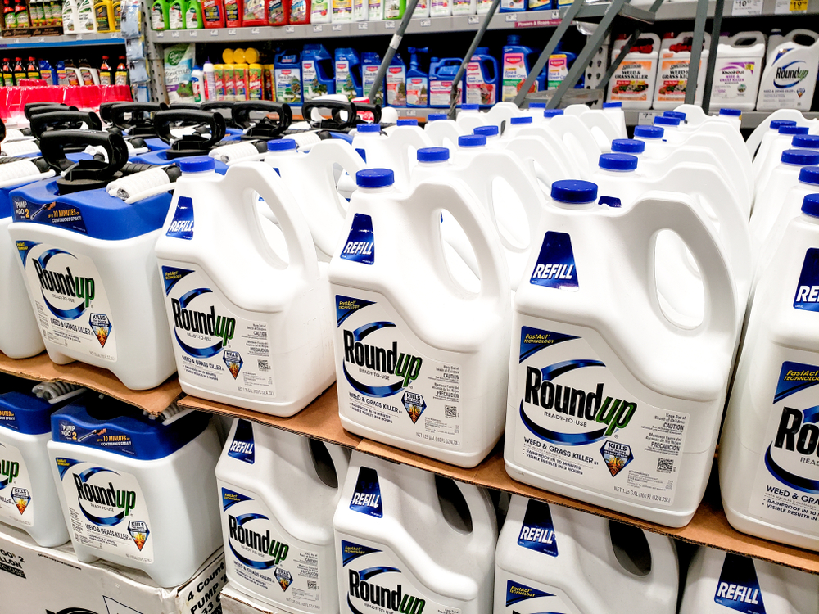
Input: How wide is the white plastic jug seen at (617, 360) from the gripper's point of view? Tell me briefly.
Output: It's about 19.4 centimeters across.
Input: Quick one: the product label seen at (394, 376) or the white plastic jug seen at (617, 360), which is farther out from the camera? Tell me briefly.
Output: The product label is deeper.
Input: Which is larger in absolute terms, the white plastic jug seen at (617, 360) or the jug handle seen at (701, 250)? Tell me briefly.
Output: That would be the white plastic jug.
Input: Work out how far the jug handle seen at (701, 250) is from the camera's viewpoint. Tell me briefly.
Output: Around 67.3 centimeters.
